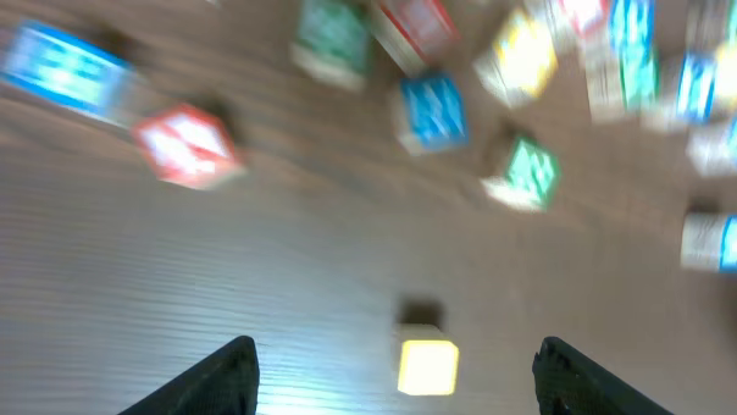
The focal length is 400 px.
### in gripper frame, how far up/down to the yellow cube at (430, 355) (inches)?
Down 3.8 inches

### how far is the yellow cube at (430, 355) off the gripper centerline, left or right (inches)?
Right 0.8 inches

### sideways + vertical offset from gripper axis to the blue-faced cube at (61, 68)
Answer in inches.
Left 5.9 inches and up 2.2 inches

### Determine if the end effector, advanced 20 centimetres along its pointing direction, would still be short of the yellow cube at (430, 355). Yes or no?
No

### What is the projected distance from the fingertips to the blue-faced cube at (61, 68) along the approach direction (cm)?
About 11.7 centimetres

